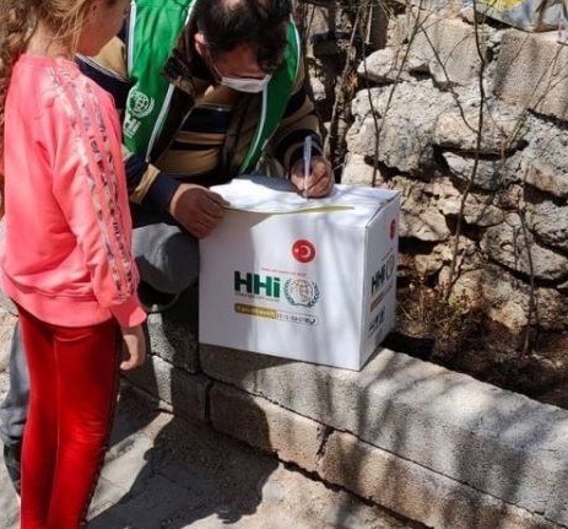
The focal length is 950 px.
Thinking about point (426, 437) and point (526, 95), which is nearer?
point (426, 437)

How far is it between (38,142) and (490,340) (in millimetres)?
2041

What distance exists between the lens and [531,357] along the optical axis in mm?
3469

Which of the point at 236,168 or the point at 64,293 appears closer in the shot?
the point at 64,293

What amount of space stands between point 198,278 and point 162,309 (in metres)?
0.32

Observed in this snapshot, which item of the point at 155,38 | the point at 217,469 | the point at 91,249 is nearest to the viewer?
the point at 91,249

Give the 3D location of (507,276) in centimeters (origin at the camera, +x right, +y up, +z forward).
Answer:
(86, -5, 373)

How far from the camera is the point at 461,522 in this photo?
2.76 metres

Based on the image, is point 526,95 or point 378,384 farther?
point 526,95

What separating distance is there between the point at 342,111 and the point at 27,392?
7.23 ft

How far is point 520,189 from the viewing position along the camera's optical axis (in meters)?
3.64

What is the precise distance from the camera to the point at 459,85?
3.78 metres

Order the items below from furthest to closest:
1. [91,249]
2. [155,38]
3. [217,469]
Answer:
[217,469] > [155,38] > [91,249]

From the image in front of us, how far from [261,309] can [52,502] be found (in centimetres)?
81

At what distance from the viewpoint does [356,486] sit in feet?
9.81

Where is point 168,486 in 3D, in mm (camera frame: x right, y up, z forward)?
(-377, -724, 3139)

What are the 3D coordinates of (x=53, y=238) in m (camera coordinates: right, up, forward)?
(-0.55, 0.06, 2.25)

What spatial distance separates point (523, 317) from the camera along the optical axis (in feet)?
12.1

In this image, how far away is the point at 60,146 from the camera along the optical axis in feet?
6.90

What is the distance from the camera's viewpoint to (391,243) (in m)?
2.96

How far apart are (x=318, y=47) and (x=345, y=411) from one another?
202 centimetres

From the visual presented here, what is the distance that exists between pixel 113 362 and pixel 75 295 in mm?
259

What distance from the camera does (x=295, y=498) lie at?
3082 millimetres
